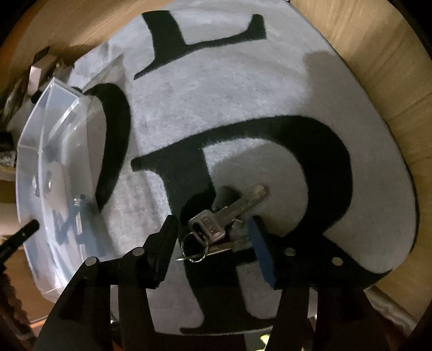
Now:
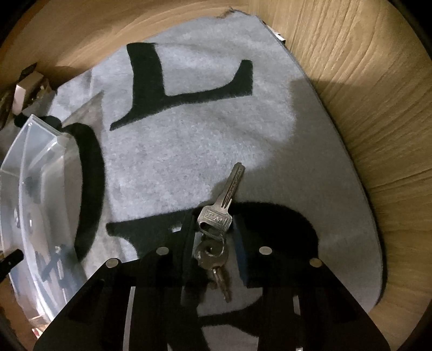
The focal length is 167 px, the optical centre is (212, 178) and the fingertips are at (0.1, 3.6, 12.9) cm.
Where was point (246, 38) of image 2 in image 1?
[254, 0]
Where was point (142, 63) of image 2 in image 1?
[159, 25]
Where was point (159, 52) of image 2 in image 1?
[174, 15]
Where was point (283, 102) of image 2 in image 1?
[295, 43]
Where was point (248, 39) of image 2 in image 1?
[255, 0]
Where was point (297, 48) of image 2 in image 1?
[301, 5]
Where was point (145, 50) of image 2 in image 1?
[161, 15]
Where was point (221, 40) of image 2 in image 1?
[231, 3]
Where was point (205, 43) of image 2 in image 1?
[216, 6]
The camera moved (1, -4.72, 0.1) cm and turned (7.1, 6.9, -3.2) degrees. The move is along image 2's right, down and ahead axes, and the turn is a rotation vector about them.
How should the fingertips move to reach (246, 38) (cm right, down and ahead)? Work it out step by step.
Same point in image 1: (254, 0)
Lens distortion: too large to triangulate
Estimated depth ≈ 15.8 cm
Right of the camera ≈ 4.5 cm
Down from the camera ≈ -18.5 cm
From the fingertips = (right, down, depth) - fingertips = (4.5, -18.5, 15.8) - (0.1, 3.6, 12.9) = (4.4, -22.1, 2.9) cm
Is that point where the fingertips would close? no
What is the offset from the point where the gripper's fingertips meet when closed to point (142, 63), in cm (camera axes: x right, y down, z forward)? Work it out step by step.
Same point in image 1: (159, 25)
Lens distortion: too large to triangulate
Estimated depth ≈ 16.5 cm
Right of the camera ≈ -9.2 cm
Down from the camera ≈ -15.2 cm
From the fingertips = (right, down, depth) - fingertips = (-9.2, -15.2, 16.5) - (0.1, 3.6, 12.9) = (-9.3, -18.8, 3.6) cm
Is that point where the fingertips would close? no
